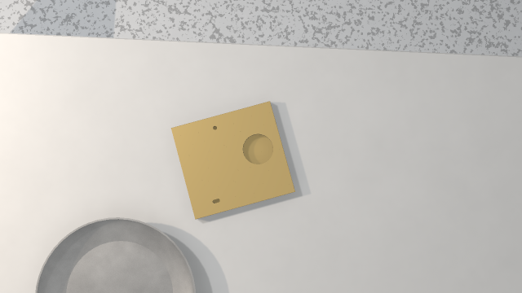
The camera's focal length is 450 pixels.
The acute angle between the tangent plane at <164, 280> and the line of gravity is 90 degrees.
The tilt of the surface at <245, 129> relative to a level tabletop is 0 degrees.
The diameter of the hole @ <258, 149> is 4 cm.
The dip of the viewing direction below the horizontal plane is 86 degrees.
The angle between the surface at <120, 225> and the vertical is 59 degrees.
